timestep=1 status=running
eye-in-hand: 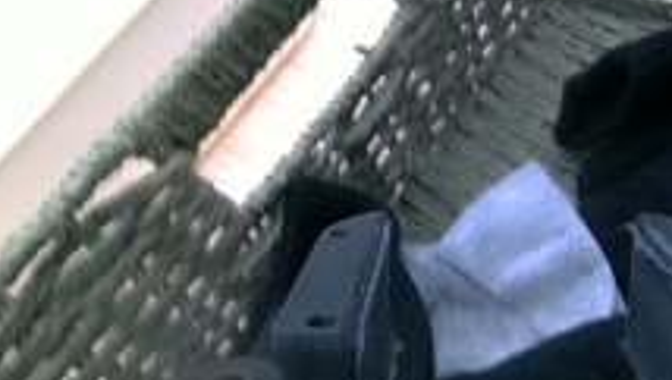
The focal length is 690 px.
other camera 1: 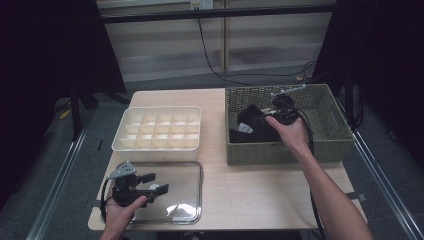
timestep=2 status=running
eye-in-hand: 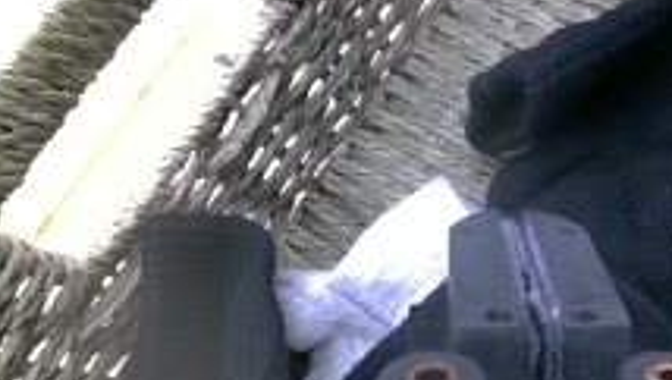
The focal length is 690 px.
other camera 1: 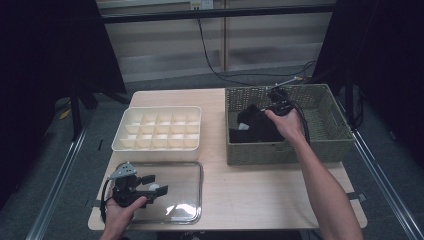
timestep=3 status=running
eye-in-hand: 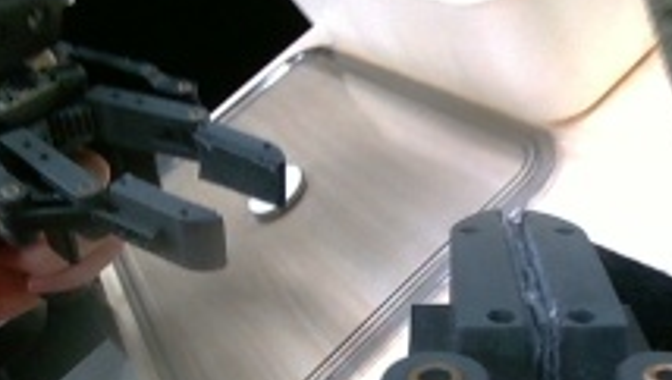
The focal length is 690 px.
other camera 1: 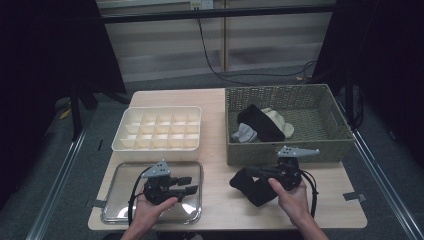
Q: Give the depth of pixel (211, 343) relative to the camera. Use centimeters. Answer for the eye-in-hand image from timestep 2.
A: It's roughly 18.8 cm from the lens.
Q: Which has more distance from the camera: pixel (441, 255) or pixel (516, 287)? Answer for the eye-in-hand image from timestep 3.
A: Pixel (441, 255), I'd say.
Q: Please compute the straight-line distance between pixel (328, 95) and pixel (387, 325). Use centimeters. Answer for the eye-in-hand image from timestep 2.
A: Approximately 7.6 cm.
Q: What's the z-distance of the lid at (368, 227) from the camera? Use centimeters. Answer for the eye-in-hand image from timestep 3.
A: I'd estimate 33.4 cm.
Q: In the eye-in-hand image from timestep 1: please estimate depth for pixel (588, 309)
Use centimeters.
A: Close to 18.8 cm.
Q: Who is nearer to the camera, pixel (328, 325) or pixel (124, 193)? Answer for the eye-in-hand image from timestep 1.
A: Pixel (328, 325), by the look of it.
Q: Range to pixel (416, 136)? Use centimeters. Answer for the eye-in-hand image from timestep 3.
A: The depth is 36.6 cm.
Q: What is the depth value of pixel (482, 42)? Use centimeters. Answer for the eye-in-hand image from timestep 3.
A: Close to 29.0 cm.
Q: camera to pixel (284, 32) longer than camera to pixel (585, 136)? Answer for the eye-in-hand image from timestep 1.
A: nope
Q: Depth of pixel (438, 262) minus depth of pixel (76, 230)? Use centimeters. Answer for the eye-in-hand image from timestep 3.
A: About 4.1 cm further away.
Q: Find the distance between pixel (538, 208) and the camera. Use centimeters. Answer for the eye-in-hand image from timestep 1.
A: The camera is 19.7 cm from pixel (538, 208).
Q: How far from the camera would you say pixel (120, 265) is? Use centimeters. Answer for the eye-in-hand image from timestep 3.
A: 45.8 cm from the camera.
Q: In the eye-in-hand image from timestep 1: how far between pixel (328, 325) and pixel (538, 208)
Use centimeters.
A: approx 13.6 cm
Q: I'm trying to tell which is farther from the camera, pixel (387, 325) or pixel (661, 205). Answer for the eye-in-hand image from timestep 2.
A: Probably pixel (387, 325).
